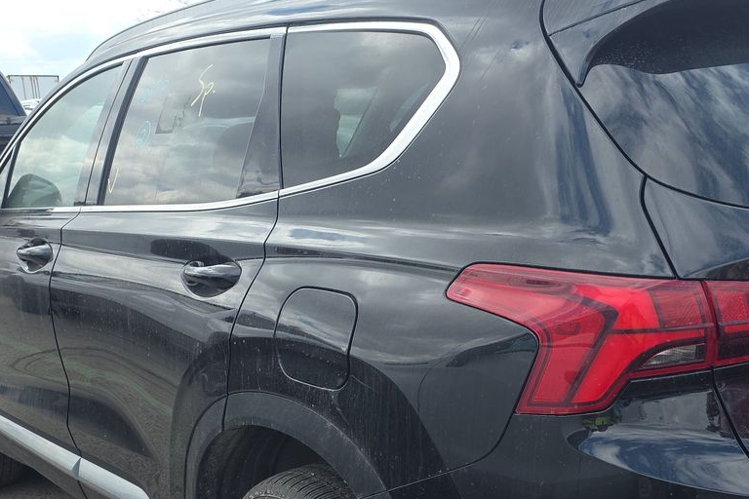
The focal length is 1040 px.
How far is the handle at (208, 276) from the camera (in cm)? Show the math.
Edge pixels: (181, 275), (240, 277)
Physical size ≈ 11.6 cm
Apparent size = sqrt((240 - 181)^2 + (277 - 275)^2) = 59 px
Distance from the camera = focal length * physical size / apparent size = 1040 * 11.6 / 59 = 204.5 cm
